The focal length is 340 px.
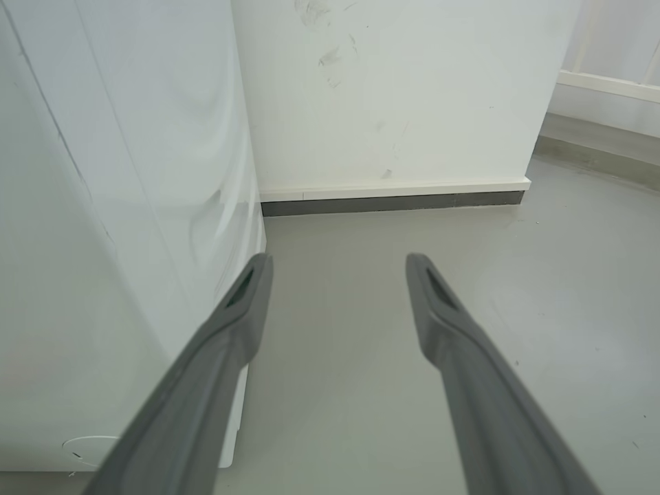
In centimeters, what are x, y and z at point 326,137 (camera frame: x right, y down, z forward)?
(-0.7, -25.7, 78.5)

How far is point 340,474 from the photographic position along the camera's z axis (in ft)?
1.411

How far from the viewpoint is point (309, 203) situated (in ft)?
2.913

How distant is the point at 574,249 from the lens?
777 millimetres

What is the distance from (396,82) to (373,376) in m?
0.589

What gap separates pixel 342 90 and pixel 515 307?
568 millimetres

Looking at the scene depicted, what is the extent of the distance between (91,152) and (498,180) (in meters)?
0.902

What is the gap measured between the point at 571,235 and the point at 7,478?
44.37 inches

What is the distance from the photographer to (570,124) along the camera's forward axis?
1243 millimetres

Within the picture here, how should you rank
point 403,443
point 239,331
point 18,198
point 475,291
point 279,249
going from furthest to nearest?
point 279,249, point 475,291, point 403,443, point 18,198, point 239,331

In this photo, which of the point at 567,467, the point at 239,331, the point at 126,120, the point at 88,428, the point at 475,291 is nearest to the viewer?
the point at 567,467

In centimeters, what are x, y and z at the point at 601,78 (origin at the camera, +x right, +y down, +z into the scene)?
(94.4, -58.7, 112.3)

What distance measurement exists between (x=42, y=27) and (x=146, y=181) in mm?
107

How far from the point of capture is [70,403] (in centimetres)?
29.3

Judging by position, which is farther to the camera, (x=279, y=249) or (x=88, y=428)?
(x=279, y=249)

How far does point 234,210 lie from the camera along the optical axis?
1.671 feet

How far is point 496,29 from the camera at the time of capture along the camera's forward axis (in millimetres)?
662

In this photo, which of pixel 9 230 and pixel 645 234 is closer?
pixel 9 230

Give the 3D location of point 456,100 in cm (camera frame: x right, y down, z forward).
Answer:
(27.9, -32.8, 74.0)

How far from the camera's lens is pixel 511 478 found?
0.055m

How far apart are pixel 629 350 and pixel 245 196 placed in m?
0.718

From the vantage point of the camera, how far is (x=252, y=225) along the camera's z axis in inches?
25.36

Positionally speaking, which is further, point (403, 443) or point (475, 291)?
point (475, 291)
